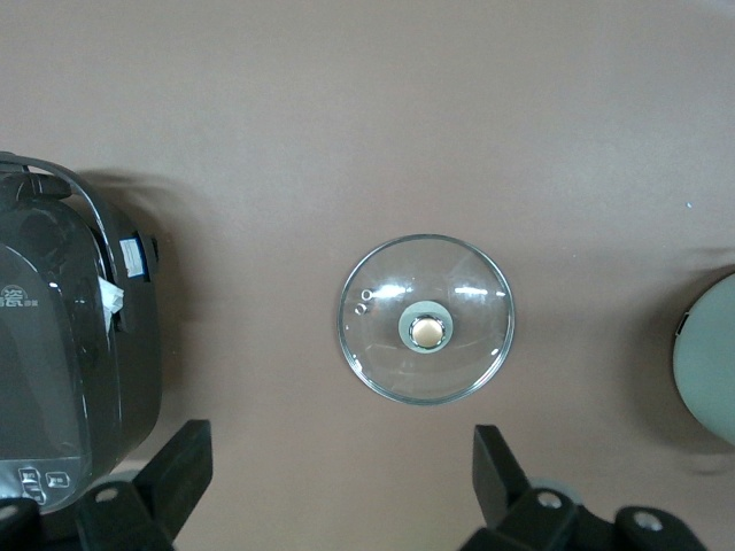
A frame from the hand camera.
- side shift to align with the lid at (425, 320) (inches): 3.1 to the right
- the lid at (425, 320) along-axis offset from fingertips (inches): 15.5
